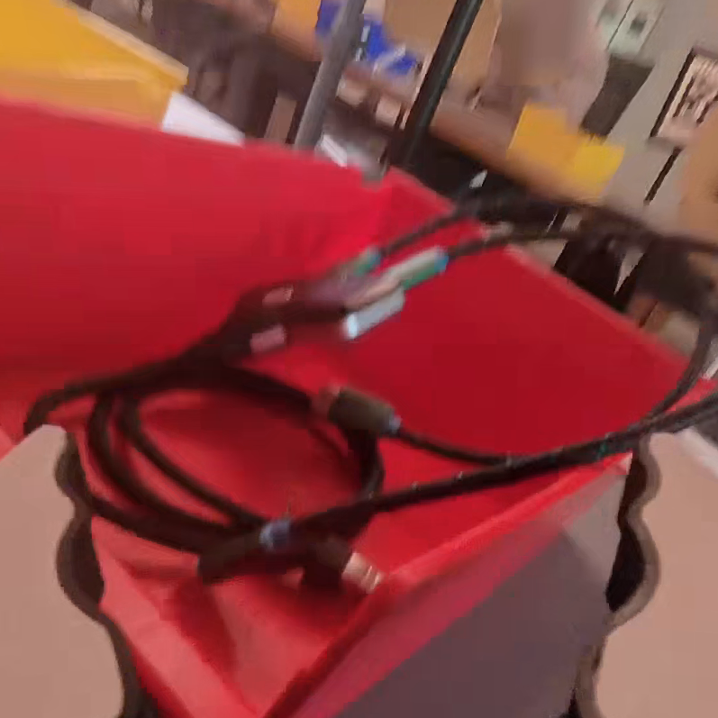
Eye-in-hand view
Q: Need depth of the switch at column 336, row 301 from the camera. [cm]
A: 30.4
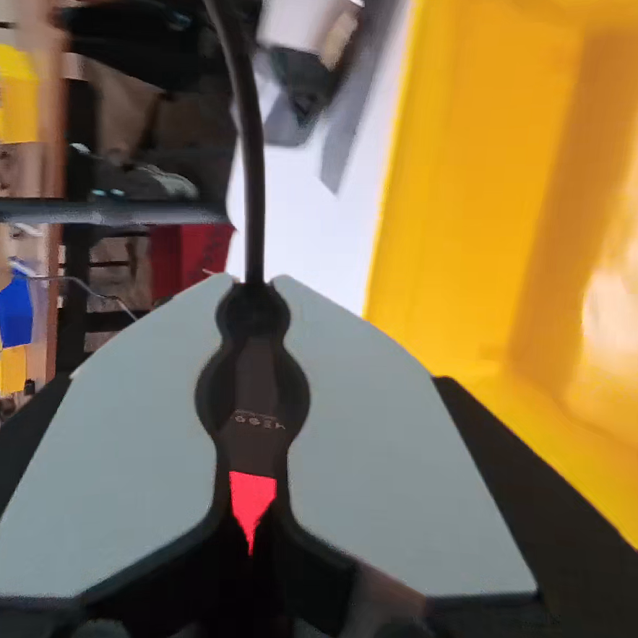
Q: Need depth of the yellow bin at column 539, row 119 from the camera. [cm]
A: 31.2
